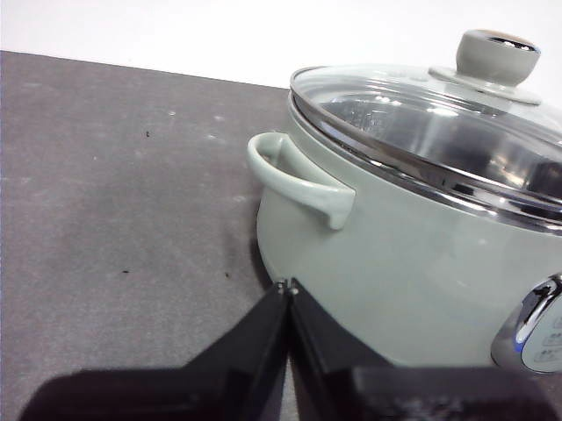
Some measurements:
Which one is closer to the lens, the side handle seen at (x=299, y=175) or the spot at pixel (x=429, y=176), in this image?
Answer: Closer: the spot at pixel (x=429, y=176)
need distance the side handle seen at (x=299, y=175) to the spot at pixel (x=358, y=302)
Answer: roughly 80 mm
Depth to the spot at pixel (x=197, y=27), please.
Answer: Roughly 702 mm from the viewpoint.
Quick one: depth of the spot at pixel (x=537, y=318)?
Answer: Maybe 201 mm.
